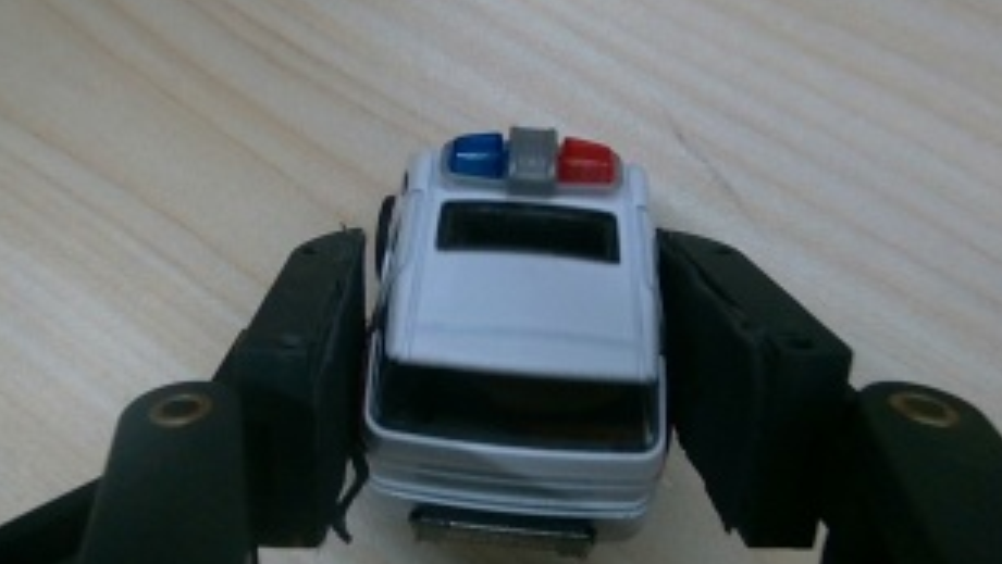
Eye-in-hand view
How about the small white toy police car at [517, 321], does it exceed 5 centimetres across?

no

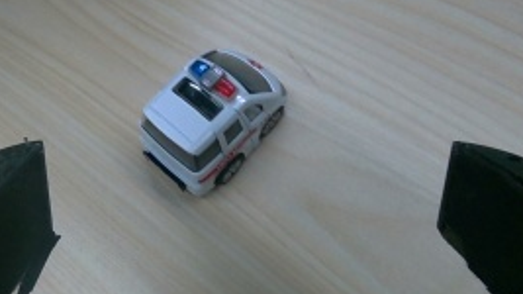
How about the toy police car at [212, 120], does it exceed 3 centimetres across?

yes

